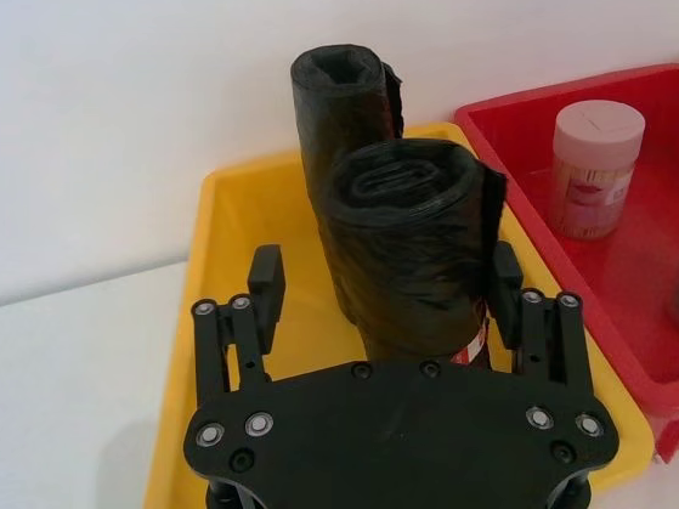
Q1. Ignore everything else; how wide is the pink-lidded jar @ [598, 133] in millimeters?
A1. 47 mm

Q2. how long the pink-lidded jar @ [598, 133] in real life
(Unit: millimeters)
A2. 95 mm

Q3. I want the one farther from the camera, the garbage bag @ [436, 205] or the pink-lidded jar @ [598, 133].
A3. the pink-lidded jar

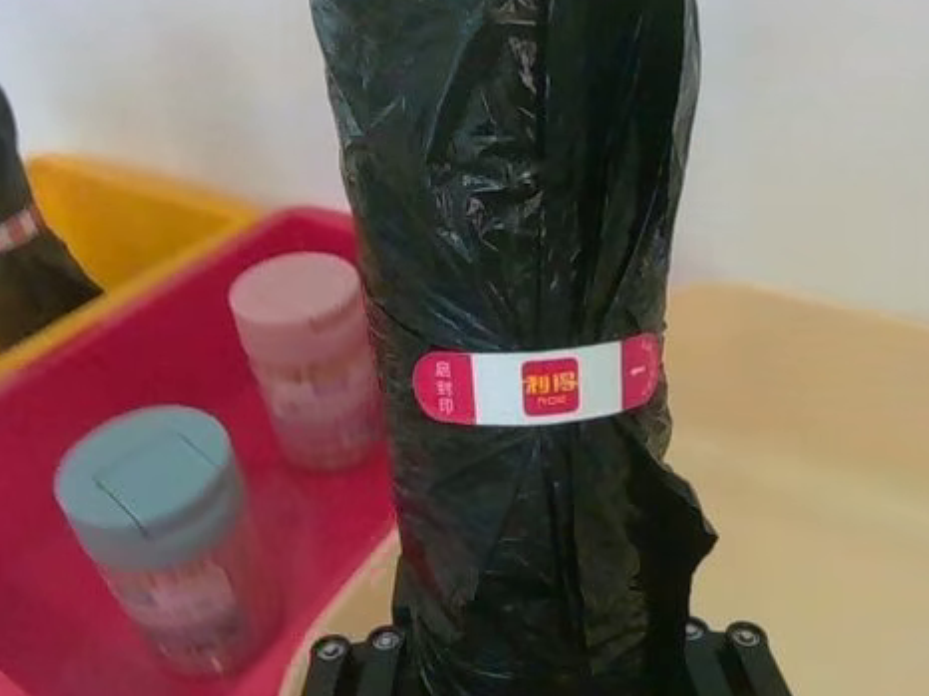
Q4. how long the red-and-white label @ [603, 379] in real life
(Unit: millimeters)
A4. 33 mm

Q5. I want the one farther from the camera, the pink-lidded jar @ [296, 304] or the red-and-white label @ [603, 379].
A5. the pink-lidded jar

